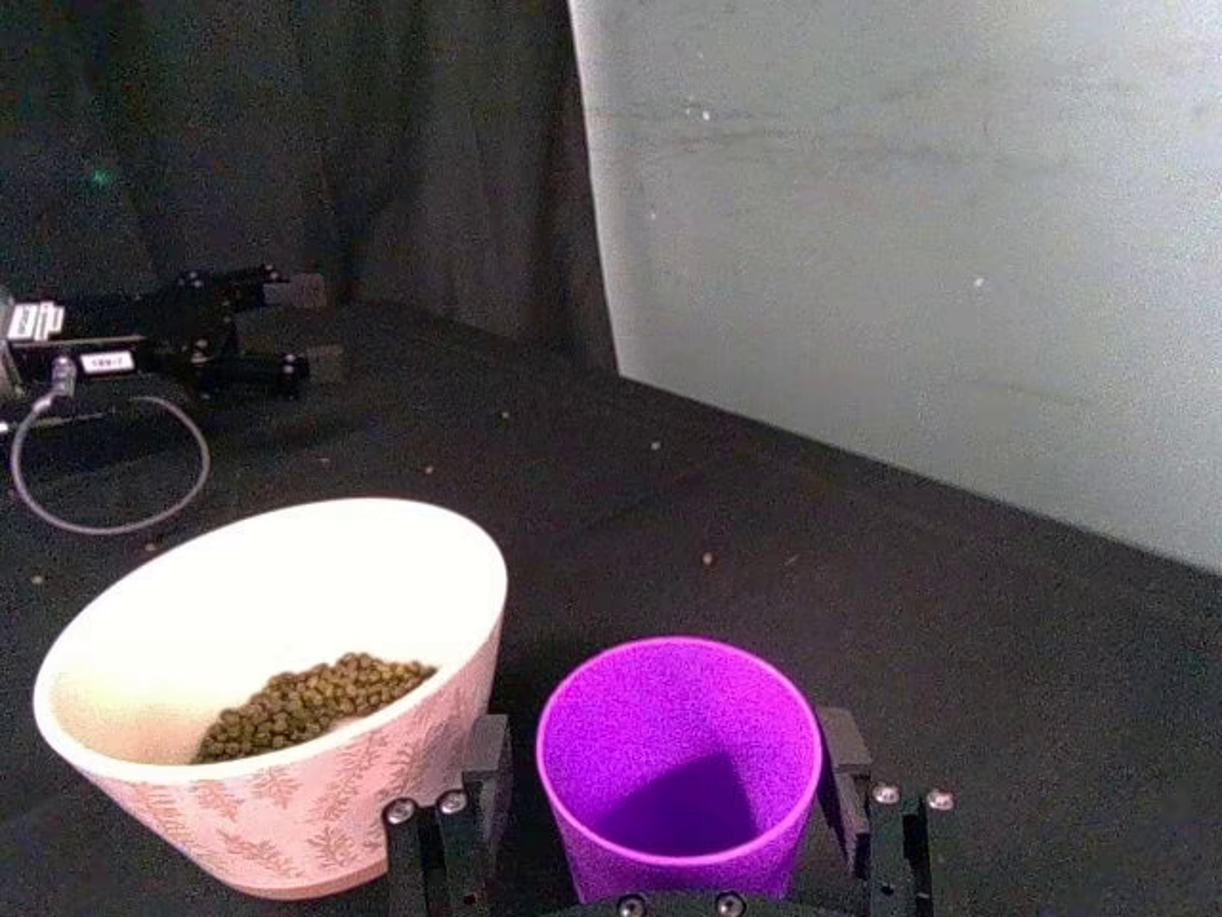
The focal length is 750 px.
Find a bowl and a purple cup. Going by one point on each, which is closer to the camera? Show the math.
Bowl: at (287, 591), depth ≈ 28.4 cm
Purple cup: at (676, 749), depth ≈ 16.9 cm
Depths: 16.9 < 28.4
Answer: purple cup
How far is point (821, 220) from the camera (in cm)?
75.9
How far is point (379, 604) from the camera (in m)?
0.294
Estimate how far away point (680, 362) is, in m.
0.994
